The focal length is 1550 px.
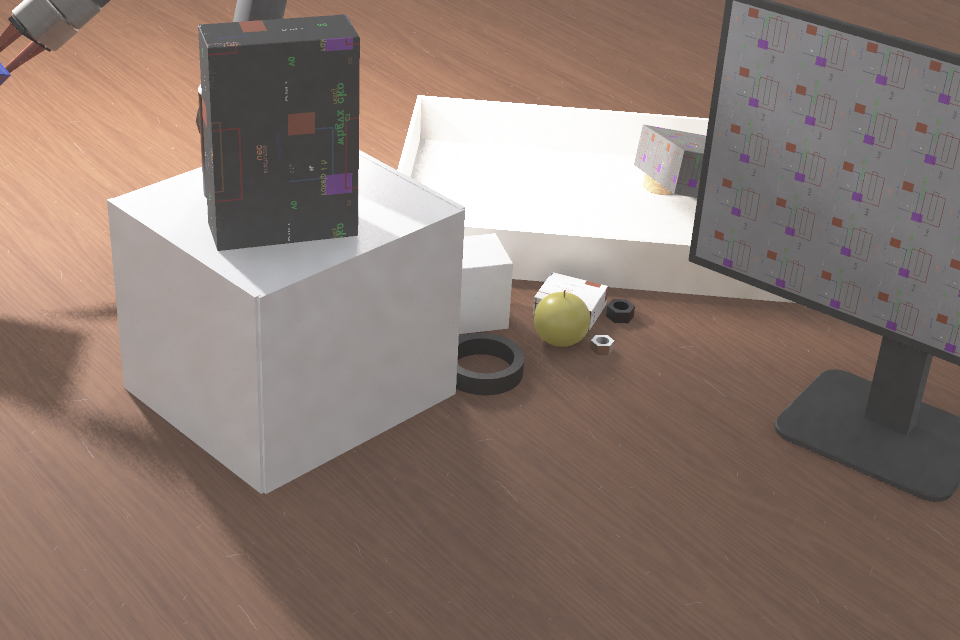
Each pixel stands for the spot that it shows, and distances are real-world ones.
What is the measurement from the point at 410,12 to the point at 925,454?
57.43 inches

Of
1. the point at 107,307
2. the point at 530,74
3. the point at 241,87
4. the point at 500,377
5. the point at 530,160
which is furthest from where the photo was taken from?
the point at 530,74

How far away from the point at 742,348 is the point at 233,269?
2.334 feet

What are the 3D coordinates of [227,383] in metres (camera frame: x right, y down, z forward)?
(-0.271, 0.068, 1.658)

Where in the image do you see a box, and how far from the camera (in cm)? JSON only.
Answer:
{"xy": [280, 129], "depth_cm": 157.3}

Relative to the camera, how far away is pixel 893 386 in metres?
1.809

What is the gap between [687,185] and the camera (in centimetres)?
210.0

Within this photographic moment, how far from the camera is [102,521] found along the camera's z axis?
1641 millimetres

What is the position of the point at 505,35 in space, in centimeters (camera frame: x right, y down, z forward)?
(4.6, -51.7, 281.3)

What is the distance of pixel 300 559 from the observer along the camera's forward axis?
1607 millimetres

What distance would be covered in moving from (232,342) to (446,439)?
11.90 inches

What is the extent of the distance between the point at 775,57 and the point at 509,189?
0.670 metres

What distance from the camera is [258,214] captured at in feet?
5.307

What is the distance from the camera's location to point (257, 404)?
5.339 ft

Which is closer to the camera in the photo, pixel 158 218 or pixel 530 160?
pixel 158 218

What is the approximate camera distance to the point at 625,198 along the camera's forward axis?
2.303m

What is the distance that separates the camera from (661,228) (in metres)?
2.232

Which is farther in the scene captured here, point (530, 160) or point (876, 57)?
point (530, 160)
